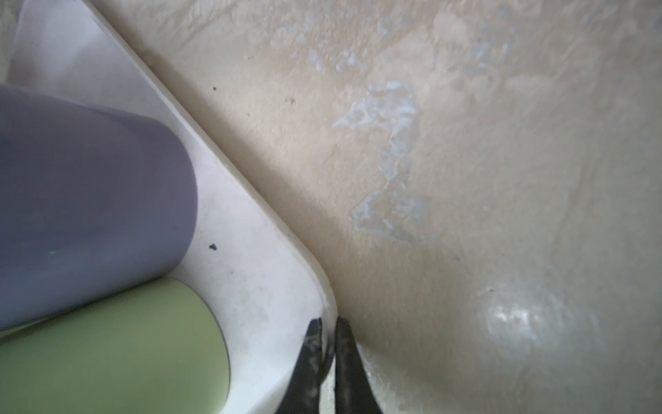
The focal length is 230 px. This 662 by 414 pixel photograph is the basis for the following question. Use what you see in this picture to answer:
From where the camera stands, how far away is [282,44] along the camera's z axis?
103 mm

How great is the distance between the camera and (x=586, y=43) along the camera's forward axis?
69mm

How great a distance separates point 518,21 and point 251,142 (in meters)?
0.11

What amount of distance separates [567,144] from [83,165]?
15.8 centimetres

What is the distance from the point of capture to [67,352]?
3.18 inches

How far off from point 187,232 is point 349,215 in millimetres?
85

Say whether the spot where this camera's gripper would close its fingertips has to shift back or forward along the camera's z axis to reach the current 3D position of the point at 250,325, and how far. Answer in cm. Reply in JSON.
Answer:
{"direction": "forward", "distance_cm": 2.0}

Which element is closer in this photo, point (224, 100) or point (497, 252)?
point (497, 252)

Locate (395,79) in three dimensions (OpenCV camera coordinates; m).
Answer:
(0.026, -0.044, 0.088)

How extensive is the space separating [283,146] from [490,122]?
0.08 m

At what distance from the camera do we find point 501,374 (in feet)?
0.26

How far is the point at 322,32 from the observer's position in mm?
96

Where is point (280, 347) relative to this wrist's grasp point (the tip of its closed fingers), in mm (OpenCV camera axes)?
(-21, 12, 14)

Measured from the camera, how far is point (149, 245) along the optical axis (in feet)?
0.34

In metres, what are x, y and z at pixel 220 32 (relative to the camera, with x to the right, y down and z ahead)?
(-0.052, -0.079, 0.114)

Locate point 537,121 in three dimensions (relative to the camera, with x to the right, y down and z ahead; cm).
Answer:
(6.7, -2.4, 7.4)

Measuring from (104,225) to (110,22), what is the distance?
134 millimetres

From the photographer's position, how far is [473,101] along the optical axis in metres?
0.08

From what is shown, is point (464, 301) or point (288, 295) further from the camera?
point (288, 295)

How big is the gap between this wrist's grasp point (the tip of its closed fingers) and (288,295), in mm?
23

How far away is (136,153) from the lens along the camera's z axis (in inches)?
3.82

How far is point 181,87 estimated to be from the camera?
124mm

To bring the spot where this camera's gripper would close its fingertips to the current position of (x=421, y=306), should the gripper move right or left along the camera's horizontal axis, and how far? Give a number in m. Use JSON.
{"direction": "right", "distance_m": 0.037}

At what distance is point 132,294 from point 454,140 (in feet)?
0.50
